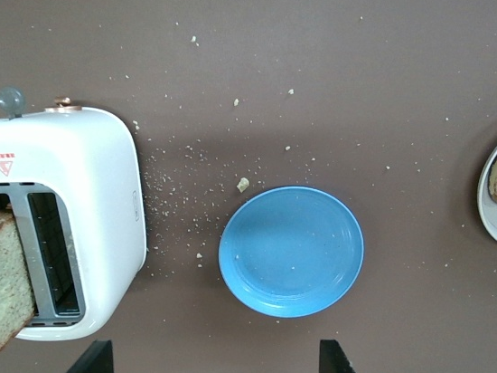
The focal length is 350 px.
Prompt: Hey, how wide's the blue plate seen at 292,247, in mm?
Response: 196 mm

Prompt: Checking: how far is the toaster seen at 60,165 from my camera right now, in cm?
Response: 29.7 cm

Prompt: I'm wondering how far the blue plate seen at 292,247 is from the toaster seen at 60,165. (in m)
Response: 0.312 m

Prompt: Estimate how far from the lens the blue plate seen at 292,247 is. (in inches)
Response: 19.4 in

